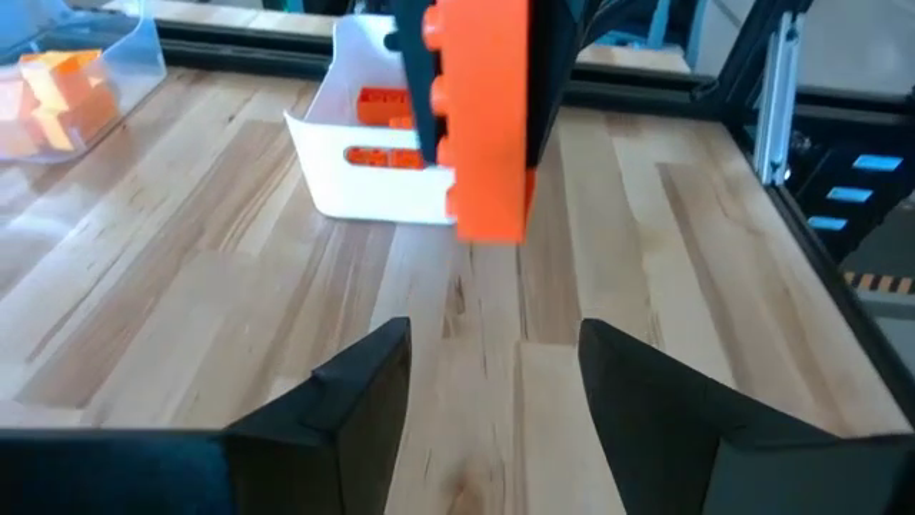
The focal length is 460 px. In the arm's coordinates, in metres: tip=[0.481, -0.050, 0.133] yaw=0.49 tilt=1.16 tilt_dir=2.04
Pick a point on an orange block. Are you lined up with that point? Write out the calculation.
Orange block: pixel (72, 126)
Where the gripper would land if lowered straight down: below the image
Offset right in the image ≈ -0.319 m
Offset up in the image ≈ 0.273 m
Image right, in the arm's axes = (cos(yaw), sin(yaw)) = (cos(0.49), sin(0.49)) = (0.882, 0.471)
Image up, in the arm's axes = (-sin(yaw), cos(yaw)) = (-0.471, 0.882)
Move = offset right * image right + offset up * image up = -0.319 * (0.882, 0.471) + 0.273 * (-0.471, 0.882) = (-0.410, 0.091) m
Target = tip + move = (0.481, -0.050) + (-0.410, 0.091) = (0.071, 0.041) m
Length of the move = sqrt((-0.410)^2 + 0.091^2) = 0.420 m
Lined up (within 0.02 m)? 0.420 >= 0.02, so no
